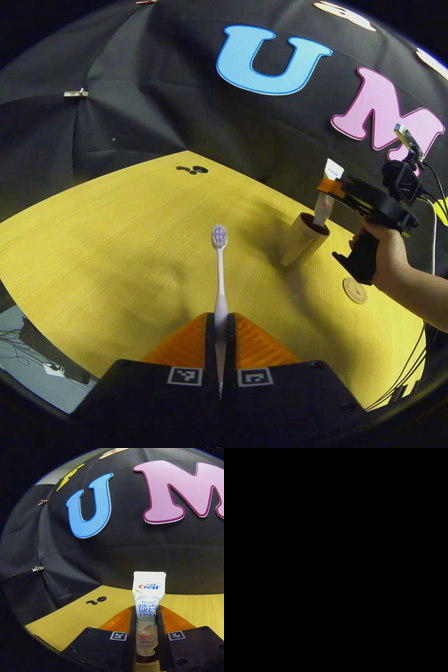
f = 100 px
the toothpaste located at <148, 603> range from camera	4.3 inches.
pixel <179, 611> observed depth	9.7 inches.
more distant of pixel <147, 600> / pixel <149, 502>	Pixel <149, 502>.
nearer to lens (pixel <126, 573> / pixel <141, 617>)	Pixel <141, 617>.
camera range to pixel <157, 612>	3.9 inches.
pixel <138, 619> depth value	4.0 inches.
